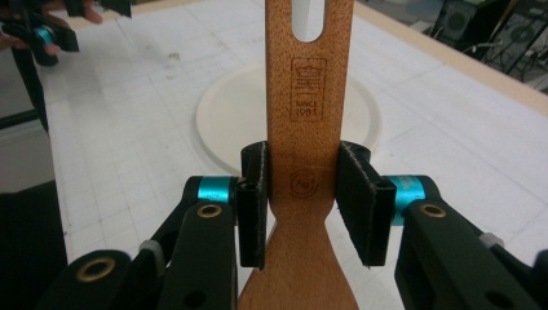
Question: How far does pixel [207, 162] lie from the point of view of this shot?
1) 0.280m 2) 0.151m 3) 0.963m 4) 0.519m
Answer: 1)

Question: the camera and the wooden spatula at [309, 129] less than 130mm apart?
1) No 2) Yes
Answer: 2)

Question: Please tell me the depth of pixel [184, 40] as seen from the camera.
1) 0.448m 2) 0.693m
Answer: 1)

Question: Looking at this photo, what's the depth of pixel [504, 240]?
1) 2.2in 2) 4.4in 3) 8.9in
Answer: 3)

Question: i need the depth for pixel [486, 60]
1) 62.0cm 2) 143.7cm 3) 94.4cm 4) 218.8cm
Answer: 2)

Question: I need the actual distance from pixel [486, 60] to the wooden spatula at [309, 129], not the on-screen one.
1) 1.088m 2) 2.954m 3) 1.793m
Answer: 3)

